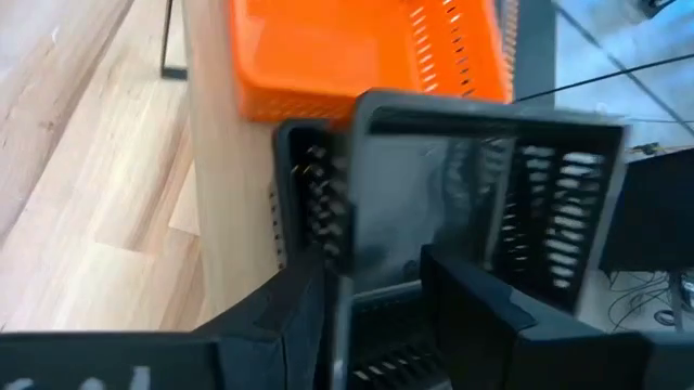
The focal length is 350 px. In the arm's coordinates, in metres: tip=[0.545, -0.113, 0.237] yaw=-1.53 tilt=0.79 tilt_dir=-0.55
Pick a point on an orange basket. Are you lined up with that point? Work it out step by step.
Orange basket: at (321, 50)
Spot straight below the gripper: (224, 280)
Gap right in the picture ~ 0.016 m
Gap up in the picture ~ 0.136 m
Picture right, in the arm's axes = (cos(yaw), sin(yaw)) = (cos(-1.53), sin(-1.53)) = (0.041, -0.999)
Picture up, in the arm's axes = (-sin(yaw), cos(yaw)) = (0.999, 0.041)
Move = gap right * picture right + gap up * picture up = 0.016 * (0.041, -0.999) + 0.136 * (0.999, 0.041) = (0.137, -0.010) m
Goal = tip + move = (0.545, -0.113) + (0.137, -0.010) = (0.682, -0.123) m
Length of the move = sqrt(0.137**2 + (-0.010)**2) = 0.137 m
Lined up (within 0.02 m)? 0.137 >= 0.02, so no
